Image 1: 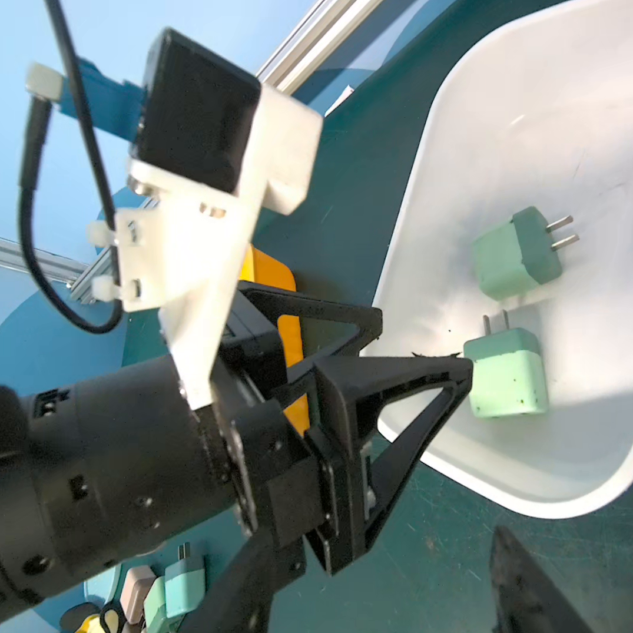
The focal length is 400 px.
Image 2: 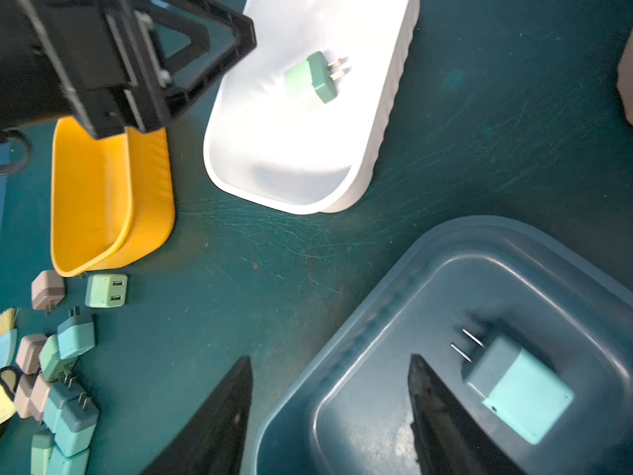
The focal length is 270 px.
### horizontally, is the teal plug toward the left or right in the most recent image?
Right.

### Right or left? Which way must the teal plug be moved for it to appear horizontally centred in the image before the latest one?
Left.

